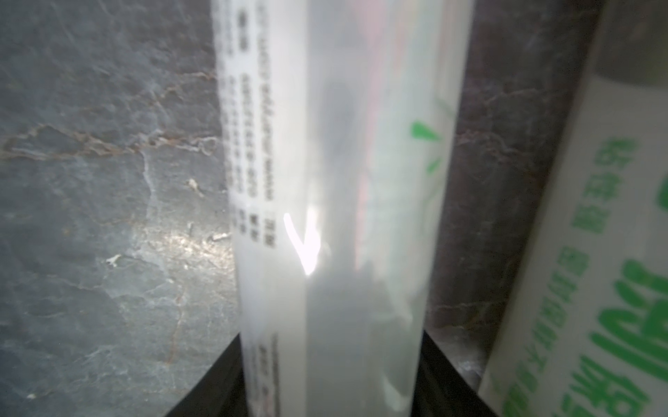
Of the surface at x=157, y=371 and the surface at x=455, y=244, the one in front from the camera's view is the surface at x=455, y=244.
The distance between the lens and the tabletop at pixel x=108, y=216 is 9 cm.
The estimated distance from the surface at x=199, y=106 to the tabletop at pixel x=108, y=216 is 5 cm.
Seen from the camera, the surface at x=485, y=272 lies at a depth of 9 cm.
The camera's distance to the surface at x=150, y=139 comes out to 8 cm.
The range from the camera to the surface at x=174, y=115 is 8 cm.
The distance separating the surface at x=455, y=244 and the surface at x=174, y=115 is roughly 11 cm.
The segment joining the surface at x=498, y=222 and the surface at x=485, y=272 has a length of 2 cm.
